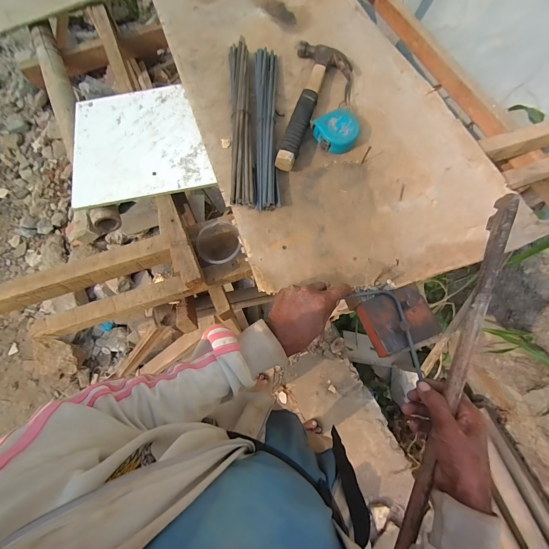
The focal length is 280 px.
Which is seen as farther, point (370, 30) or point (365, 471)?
point (365, 471)

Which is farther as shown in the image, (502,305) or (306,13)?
(502,305)

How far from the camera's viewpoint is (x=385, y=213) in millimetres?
513

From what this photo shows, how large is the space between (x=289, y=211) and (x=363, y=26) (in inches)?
21.56

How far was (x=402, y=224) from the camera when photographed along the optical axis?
0.505 m

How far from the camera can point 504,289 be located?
3.877 ft

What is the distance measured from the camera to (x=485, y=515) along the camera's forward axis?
0.293m

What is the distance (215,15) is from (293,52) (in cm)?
25.0

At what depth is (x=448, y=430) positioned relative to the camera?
341mm

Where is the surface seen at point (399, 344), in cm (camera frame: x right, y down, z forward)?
(19.4, 10.9, 44.0)

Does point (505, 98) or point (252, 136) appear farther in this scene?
point (505, 98)

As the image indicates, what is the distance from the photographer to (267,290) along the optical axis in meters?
0.478

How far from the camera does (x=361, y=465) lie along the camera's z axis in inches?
47.04

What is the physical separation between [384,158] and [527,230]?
0.269 m

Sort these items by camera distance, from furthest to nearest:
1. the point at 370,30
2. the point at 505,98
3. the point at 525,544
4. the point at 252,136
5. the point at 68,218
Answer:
the point at 68,218, the point at 525,544, the point at 505,98, the point at 370,30, the point at 252,136

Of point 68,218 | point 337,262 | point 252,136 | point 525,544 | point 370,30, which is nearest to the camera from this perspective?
point 337,262

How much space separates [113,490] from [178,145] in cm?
60.1

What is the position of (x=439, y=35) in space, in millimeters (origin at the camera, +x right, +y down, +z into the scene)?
(638, -923, 1090)

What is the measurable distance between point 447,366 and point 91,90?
9.445 ft

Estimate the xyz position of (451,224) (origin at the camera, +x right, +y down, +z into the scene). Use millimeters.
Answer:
(312, -88, 499)

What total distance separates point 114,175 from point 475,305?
2.186 feet

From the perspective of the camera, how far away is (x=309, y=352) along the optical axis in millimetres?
1384

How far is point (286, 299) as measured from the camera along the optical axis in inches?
16.11
